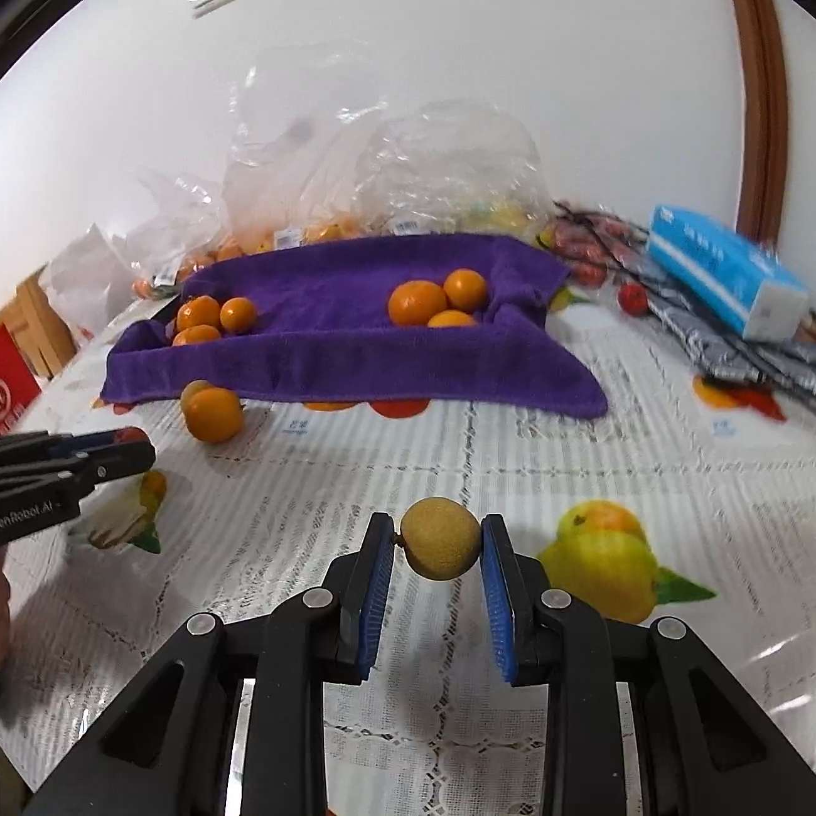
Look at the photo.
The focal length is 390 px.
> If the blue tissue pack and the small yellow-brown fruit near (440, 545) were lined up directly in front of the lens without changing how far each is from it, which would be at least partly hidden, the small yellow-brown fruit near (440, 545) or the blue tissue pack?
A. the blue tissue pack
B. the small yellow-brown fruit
A
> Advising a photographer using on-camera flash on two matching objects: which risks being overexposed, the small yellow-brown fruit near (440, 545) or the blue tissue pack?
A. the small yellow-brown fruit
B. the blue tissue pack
A
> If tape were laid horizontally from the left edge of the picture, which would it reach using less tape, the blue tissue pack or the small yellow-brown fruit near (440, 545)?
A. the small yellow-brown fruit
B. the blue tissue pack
A
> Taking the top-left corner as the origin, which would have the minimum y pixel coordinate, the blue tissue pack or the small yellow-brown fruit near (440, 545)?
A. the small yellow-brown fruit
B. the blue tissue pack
B
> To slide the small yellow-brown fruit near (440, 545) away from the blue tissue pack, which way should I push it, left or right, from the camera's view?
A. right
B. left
B
